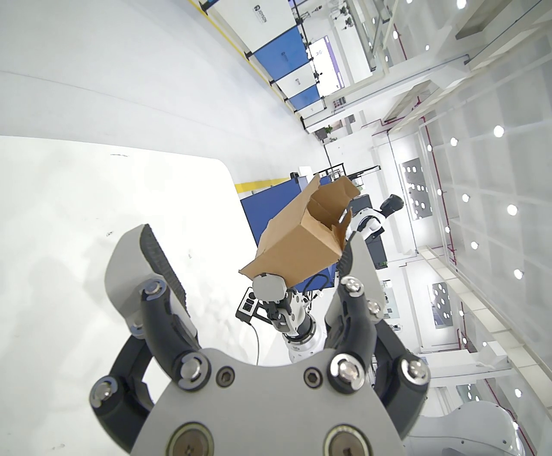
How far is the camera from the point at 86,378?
0.762 ft

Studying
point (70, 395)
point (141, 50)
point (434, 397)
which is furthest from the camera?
point (434, 397)

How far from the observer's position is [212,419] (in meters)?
0.048

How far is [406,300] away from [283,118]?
22.838 feet

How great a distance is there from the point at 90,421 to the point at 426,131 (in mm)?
9356

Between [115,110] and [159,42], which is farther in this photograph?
[159,42]

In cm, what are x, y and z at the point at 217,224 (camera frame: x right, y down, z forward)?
(-13.7, -2.3, 55.2)

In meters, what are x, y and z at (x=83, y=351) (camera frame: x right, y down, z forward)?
(-0.230, 0.146, 0.238)

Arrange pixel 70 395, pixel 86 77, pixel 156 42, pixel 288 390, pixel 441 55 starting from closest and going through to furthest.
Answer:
pixel 288 390, pixel 70 395, pixel 86 77, pixel 156 42, pixel 441 55

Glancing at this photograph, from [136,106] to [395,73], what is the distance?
6226 millimetres

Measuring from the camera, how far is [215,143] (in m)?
2.017

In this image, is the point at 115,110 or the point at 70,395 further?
the point at 115,110

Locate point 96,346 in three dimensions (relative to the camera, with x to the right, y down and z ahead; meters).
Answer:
(-0.223, 0.147, 0.252)

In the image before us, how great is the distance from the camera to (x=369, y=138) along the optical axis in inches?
287.55

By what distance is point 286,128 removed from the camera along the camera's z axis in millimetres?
5024

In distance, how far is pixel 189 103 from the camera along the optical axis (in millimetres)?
1792

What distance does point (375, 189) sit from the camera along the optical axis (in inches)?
285.05

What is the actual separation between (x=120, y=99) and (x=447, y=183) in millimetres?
8613

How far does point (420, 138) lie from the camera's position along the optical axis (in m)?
6.785

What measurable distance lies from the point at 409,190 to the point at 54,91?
8578mm

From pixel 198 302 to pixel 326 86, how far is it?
6.907 m

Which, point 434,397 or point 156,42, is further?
point 434,397

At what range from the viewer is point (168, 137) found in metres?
1.468
